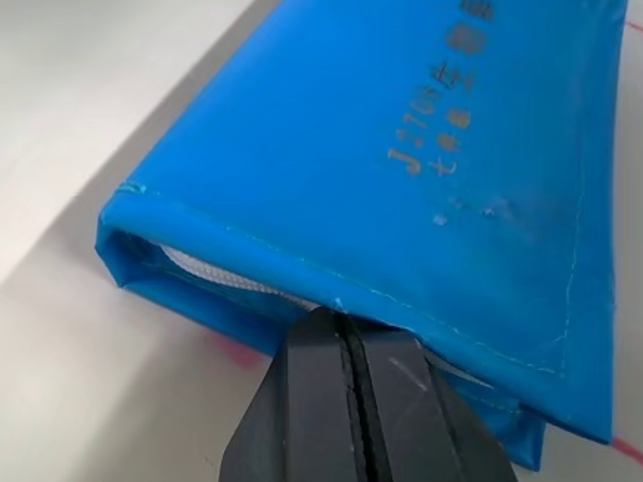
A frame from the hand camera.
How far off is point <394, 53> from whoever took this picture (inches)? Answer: I'd say 5.3 in.
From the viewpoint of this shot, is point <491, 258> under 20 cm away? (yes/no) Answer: Yes
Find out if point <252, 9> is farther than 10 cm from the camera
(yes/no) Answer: Yes
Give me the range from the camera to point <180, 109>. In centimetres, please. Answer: Somewhere near 13.6 cm.
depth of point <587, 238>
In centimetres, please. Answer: Its depth is about 11.2 cm.
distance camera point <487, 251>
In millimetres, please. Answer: 102 mm.
